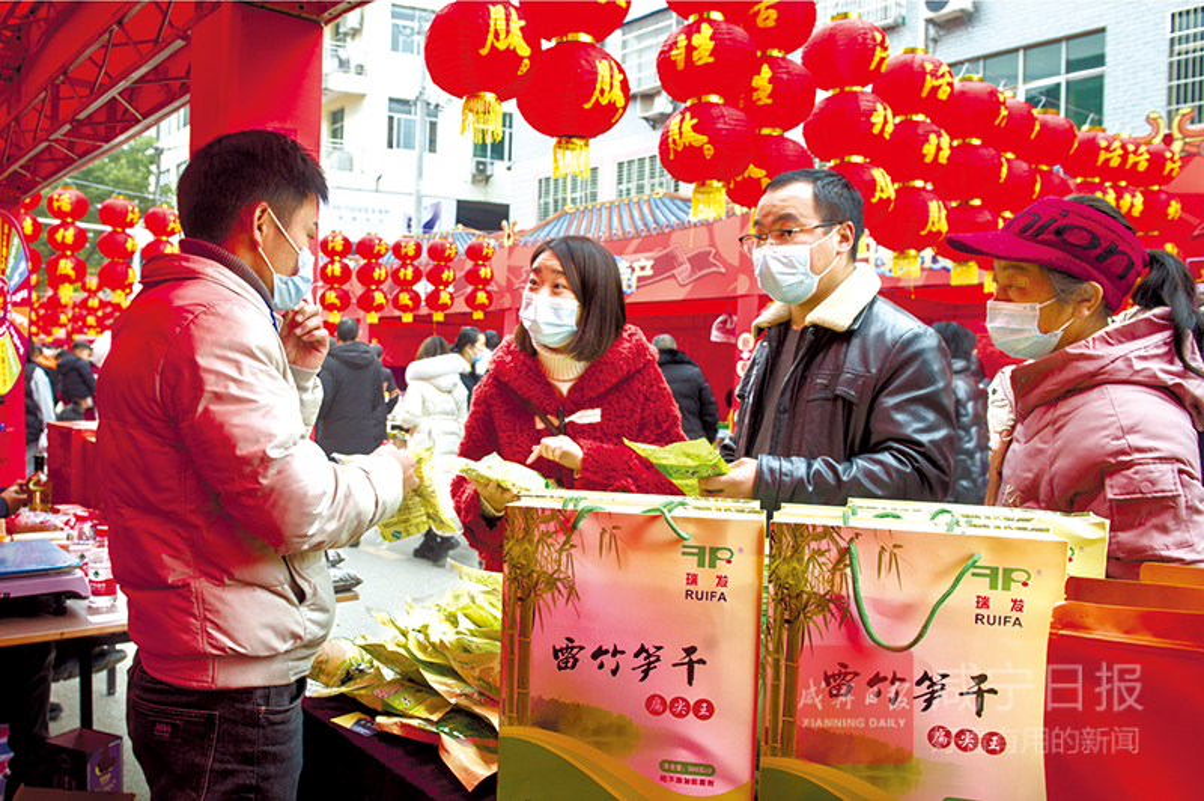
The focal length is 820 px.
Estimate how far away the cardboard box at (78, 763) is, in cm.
241.0
